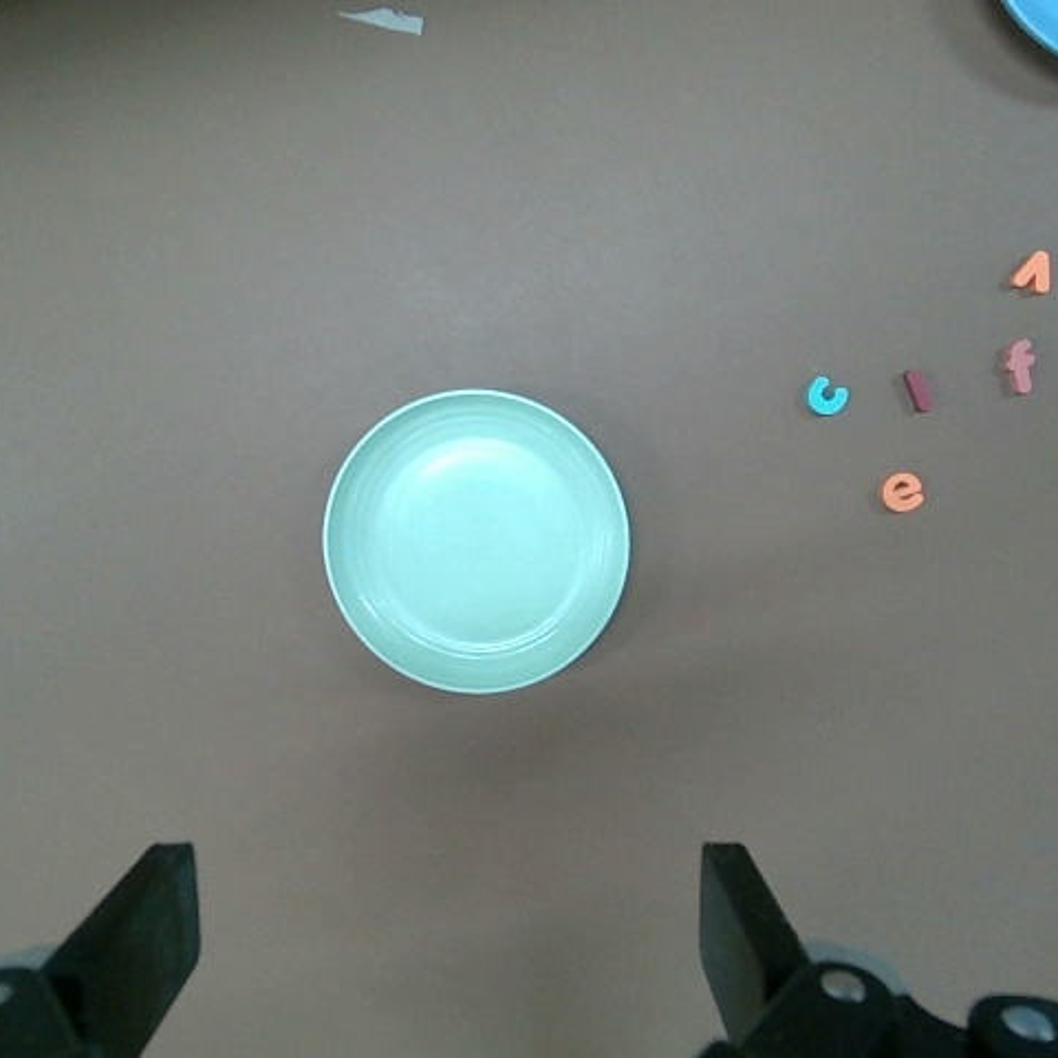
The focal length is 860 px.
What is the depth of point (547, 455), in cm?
55.7
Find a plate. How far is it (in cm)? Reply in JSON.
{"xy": [477, 530], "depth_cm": 56.8}
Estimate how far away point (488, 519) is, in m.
0.57
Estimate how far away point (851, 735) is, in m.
0.58
